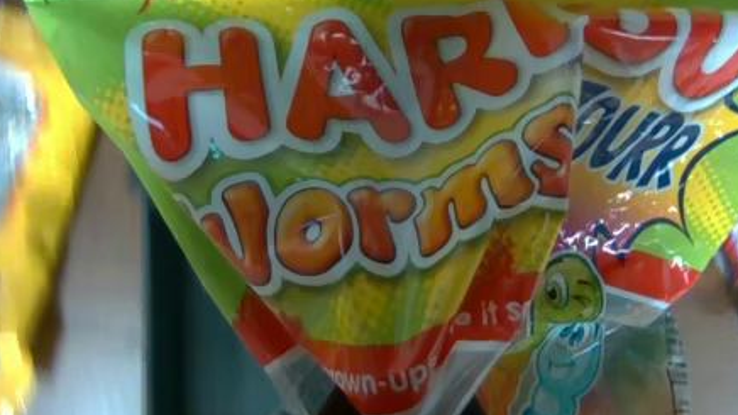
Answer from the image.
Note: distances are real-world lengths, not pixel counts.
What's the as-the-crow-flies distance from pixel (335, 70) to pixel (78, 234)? approx. 8.2 in
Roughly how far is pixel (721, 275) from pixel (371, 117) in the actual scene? approx. 12.0 in
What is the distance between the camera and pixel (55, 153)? approx. 9.1 in
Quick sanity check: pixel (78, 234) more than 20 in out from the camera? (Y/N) N
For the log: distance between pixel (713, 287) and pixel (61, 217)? approx. 13.6 in
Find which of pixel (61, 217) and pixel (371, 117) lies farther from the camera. pixel (61, 217)
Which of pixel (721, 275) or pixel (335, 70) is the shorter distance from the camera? pixel (335, 70)
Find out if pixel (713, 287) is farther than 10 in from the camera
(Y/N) Y
